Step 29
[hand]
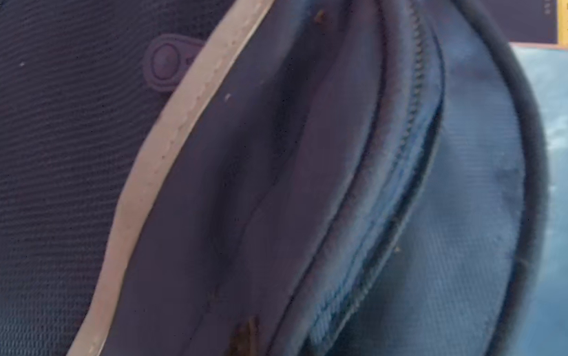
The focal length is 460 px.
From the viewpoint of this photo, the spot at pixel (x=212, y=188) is 10.9cm away.
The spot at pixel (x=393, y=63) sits 8.4cm from the camera.
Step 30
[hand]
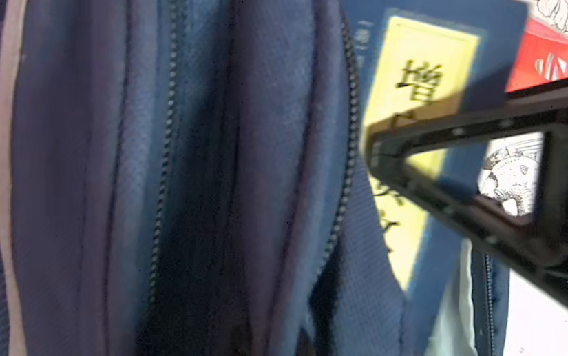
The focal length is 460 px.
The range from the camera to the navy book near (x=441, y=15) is 16.1cm.
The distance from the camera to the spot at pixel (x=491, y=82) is 16.6cm.
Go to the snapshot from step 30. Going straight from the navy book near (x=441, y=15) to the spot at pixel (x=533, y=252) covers 7.9cm.
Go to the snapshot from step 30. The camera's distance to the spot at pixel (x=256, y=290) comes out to 8.6cm.
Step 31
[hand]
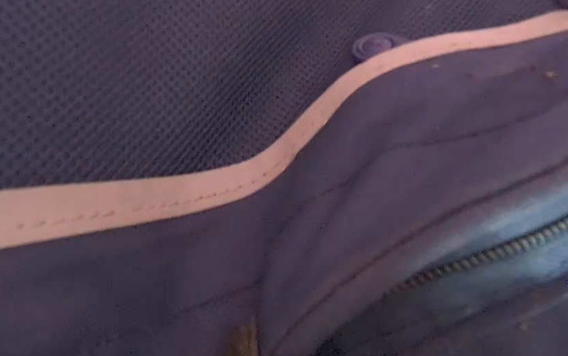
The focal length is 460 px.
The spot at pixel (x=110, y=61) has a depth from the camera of 10.0cm.
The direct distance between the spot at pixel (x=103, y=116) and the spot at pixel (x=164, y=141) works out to 1.5cm.
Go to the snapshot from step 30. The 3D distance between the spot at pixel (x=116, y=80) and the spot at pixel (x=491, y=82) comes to 13.5cm.
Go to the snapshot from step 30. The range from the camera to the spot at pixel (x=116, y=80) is 8.1cm.
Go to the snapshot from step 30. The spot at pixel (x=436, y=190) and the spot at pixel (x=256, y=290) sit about 10.4cm from each other.
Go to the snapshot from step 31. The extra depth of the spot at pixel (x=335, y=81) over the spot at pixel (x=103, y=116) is 2.9cm.
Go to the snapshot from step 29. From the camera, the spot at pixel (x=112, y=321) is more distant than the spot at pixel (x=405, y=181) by 4.0cm.
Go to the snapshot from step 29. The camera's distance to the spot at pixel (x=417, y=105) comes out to 8.5cm.
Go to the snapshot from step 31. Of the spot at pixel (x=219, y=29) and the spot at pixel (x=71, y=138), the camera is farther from the spot at pixel (x=219, y=29).
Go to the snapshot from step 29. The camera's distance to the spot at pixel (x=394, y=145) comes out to 8.3cm.
